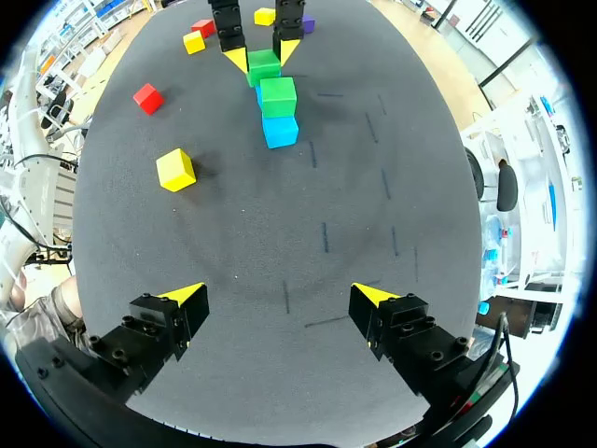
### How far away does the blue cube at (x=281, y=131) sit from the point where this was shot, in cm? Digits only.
17.6

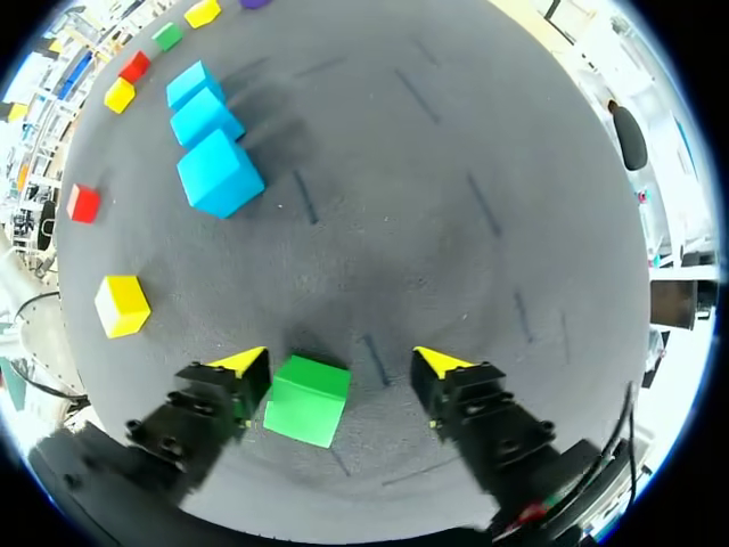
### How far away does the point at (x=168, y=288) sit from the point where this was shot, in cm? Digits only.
12.0

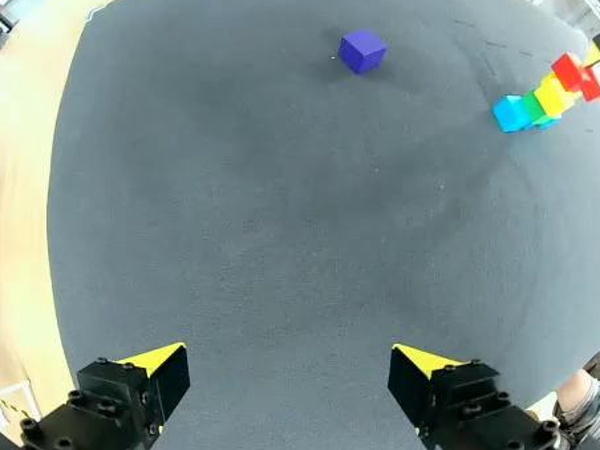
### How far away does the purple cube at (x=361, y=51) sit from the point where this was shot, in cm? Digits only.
21.1

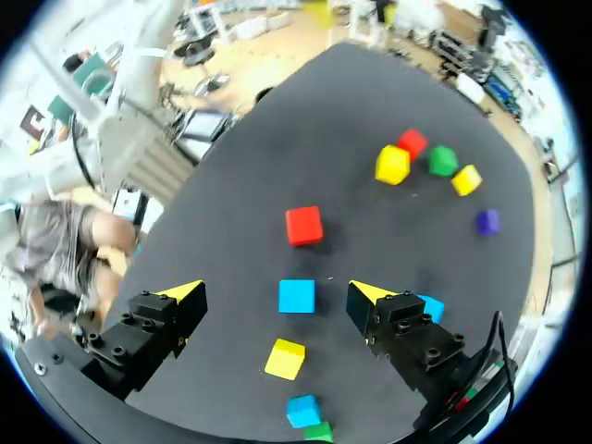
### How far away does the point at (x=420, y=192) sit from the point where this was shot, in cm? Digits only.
20.6

